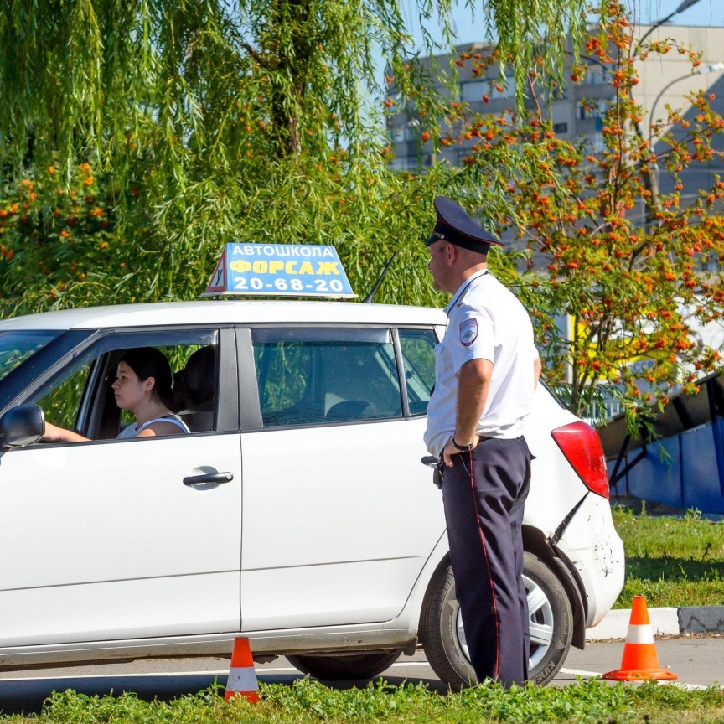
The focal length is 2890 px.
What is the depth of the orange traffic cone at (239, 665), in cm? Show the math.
Endpoints: (246, 636), (241, 695)
Real size ≈ 23.5 cm
Apparent size = √((246 − 241)² + (695 − 636)²) = 59 px
Distance from the camera = focal length × real size / apparent size = 2890 × 23.5 / 59 = 1151.1 cm
